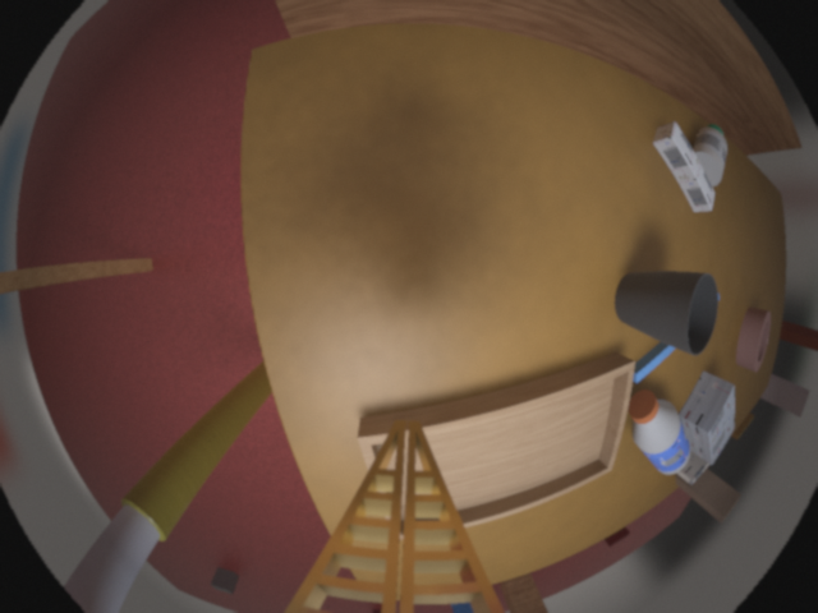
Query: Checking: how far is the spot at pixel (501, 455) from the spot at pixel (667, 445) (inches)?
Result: 7
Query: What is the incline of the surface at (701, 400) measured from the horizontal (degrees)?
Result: 90
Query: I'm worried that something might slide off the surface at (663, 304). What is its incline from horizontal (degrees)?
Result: 87
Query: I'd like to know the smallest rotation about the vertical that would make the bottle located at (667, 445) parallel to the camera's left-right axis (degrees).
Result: 39
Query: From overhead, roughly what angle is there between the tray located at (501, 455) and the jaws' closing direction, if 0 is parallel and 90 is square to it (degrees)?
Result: 12
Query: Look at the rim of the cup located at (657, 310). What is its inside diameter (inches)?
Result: 2
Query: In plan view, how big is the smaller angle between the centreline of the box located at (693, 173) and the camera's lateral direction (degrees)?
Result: 36
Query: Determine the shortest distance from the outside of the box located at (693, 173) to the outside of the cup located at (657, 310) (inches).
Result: 5
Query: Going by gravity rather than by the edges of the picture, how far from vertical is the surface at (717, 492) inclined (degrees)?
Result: 0
